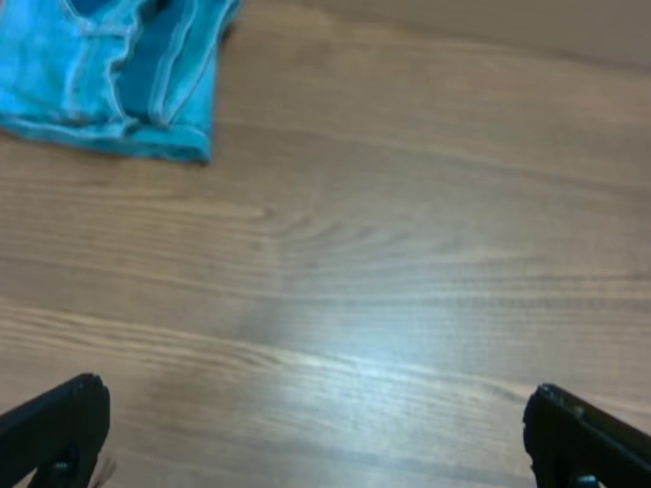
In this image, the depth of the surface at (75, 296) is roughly 37 cm.
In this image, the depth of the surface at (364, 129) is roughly 45 cm.
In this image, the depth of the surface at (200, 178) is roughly 41 cm.
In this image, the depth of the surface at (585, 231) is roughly 43 cm.
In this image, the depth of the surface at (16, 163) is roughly 40 cm.
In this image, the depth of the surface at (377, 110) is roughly 46 cm.
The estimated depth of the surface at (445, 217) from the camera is 42 cm.
